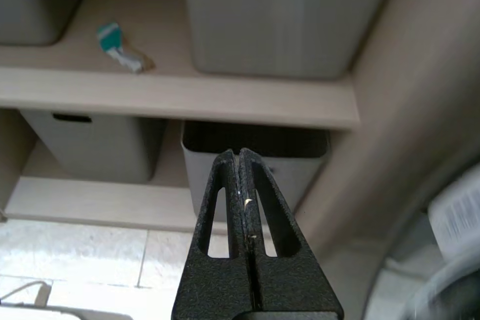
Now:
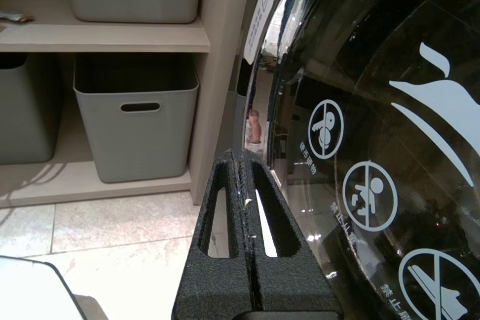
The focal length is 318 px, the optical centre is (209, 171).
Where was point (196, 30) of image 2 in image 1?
[341, 94]
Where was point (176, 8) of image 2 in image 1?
[321, 68]
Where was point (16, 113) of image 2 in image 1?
[122, 143]
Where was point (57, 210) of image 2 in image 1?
[149, 237]
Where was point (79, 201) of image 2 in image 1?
[171, 232]
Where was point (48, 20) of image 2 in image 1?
[165, 69]
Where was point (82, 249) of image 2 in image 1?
[167, 288]
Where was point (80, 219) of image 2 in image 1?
[169, 252]
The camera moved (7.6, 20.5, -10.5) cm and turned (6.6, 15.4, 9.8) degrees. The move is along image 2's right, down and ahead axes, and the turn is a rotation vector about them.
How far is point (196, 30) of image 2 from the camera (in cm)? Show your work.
Match in image 1: (341, 94)
Lens distortion: small
With the camera's turn undone = (341, 94) rotated by (-6.6, -15.4, -9.8) degrees = (237, 123)
Shift in y = 123 - 30 = 93 px
Pixels from centre = 123 - 171 = -48 px
Depth = (focal length * move down - pixels from centre * move ahead) / shift = (318 * 20.5 - (-48) * (-10.5)) / 93 = (6519 - 504) / 93 = 6015 / 93 = 64.7 cm
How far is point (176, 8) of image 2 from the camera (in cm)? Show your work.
Match in image 1: (321, 68)
Lens distortion: small
With the camera's turn undone = (321, 68) rotated by (-6.6, -15.4, -9.8) degrees = (215, 102)
Shift in y = 102 - 8 = 94 px
Pixels from centre = 102 - 171 = -69 px
Depth = (focal length * move down - pixels from centre * move ahead) / shift = (318 * 20.5 - (-69) * (-10.5)) / 94 = (6519 - 724.5) / 94 = 5794.5 / 94 = 61.6 cm
